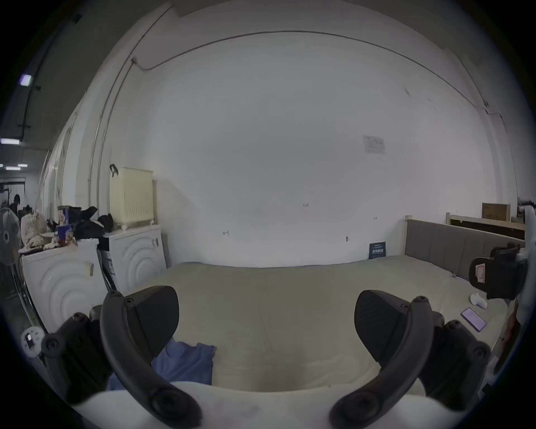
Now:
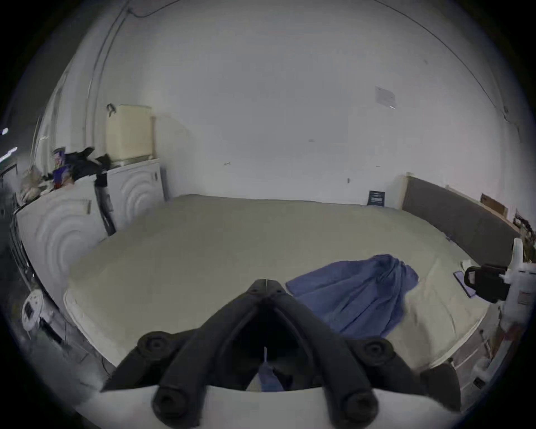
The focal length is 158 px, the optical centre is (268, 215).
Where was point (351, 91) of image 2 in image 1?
[339, 146]
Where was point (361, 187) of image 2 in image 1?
[360, 242]
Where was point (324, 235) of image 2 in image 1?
[322, 307]
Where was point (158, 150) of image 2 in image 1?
[160, 215]
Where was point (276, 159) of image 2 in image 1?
[273, 226]
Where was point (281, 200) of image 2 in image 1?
[281, 266]
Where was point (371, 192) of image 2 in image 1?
[371, 245]
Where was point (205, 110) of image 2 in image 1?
[202, 179]
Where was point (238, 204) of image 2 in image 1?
[238, 275]
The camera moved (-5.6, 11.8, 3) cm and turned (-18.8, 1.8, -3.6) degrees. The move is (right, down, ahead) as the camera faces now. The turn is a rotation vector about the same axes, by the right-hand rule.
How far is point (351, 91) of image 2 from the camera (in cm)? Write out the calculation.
Match in image 1: (339, 146)
Lens distortion: too large to triangulate
Depth by eye ≈ 87.2 cm
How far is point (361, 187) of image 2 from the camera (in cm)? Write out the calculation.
Match in image 1: (360, 242)
Lens distortion: too large to triangulate
Depth by eye ≈ 115.9 cm
